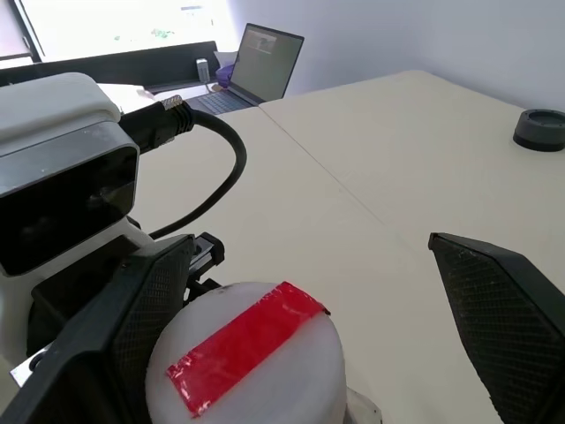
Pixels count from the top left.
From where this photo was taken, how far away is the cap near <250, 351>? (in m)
0.068 metres
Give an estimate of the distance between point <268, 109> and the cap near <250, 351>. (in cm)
64.0 centimetres
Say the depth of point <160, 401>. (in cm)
6.3 centimetres
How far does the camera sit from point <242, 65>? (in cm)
109.8 centimetres
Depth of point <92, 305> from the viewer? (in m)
0.065 metres
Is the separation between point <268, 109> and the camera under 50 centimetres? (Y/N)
N
